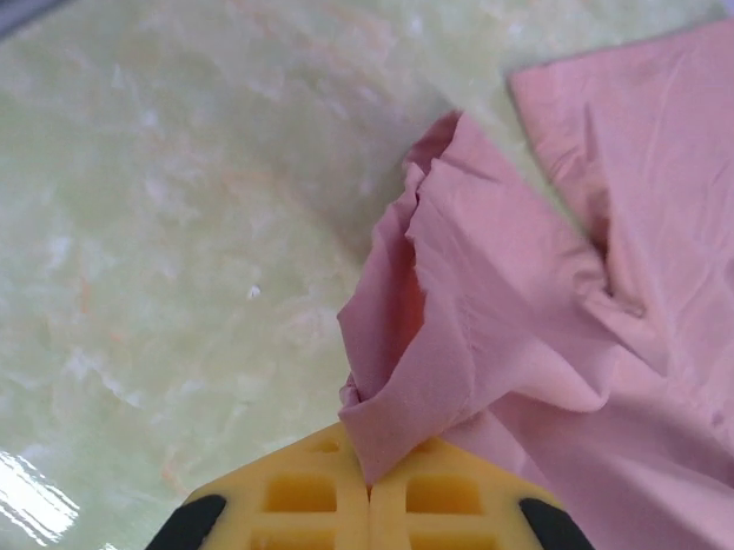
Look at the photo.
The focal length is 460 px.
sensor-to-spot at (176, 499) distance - 238 millimeters.
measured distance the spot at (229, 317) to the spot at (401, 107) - 180 millimeters.
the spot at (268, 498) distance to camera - 66 millimeters.
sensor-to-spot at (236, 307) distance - 261 millimeters.
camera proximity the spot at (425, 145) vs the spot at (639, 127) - The spot at (425, 145).
